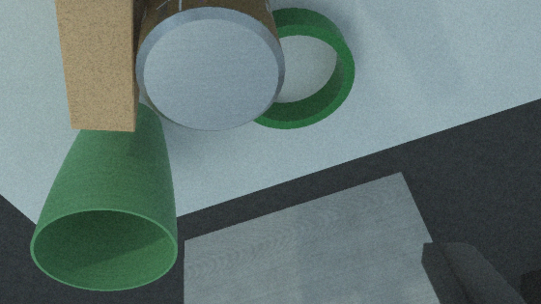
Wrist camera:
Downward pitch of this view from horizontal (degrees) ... 46 deg
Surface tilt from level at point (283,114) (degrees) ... 90 deg
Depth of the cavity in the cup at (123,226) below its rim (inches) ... 4.6 inches
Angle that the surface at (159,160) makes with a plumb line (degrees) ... 7 deg
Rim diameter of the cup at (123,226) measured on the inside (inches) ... 3.3 inches
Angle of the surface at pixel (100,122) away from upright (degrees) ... 90 deg
